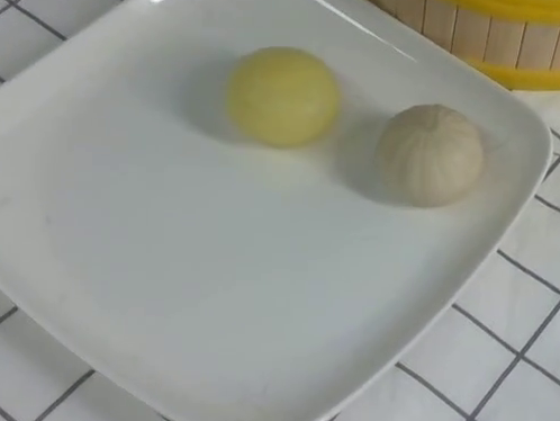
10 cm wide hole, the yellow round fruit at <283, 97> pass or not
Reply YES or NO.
YES.

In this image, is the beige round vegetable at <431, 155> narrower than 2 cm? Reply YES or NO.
NO.

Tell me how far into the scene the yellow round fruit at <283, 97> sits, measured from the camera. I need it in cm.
48.4 cm.

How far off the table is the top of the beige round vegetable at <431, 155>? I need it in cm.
4.4 cm.

